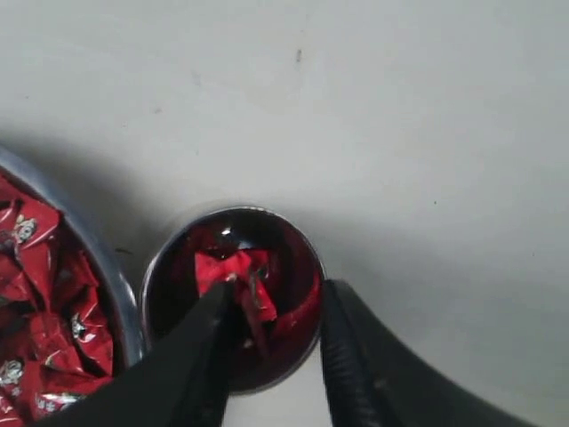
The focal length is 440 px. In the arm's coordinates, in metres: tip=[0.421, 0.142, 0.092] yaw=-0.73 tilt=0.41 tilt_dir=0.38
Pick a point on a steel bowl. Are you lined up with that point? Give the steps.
Steel bowl: pixel (19, 171)
Where the gripper would land: (245, 267)
Error right in the picture ~ -0.093 m
Error up in the picture ~ 0.041 m
Picture right, in the arm's axes = (cos(yaw), sin(yaw)) = (cos(-0.73), sin(-0.73)) = (0.745, -0.667)
Picture up, in the arm's axes = (-sin(yaw), cos(yaw)) = (0.667, 0.745)
Move = error right * picture right + error up * picture up = -0.093 * (0.745, -0.667) + 0.041 * (0.667, 0.745) = (-0.042, 0.093) m
New position = tip + move = (0.421, 0.142) + (-0.042, 0.093) = (0.379, 0.235) m
Length of the move = sqrt((-0.042)**2 + 0.093**2) = 0.102 m
Lined up (within 0.02 m)? 0.102 >= 0.02, so no
